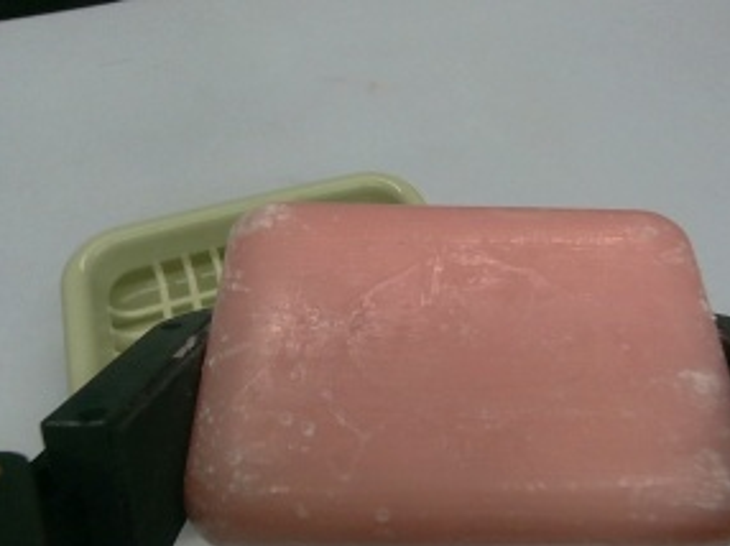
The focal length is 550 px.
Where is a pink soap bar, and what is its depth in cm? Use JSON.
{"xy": [468, 399], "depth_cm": 7.2}
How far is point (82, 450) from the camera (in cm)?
6.1
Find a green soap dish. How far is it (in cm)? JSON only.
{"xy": [144, 269], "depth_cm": 18.8}
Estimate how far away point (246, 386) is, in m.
0.073
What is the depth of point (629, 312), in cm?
7.8
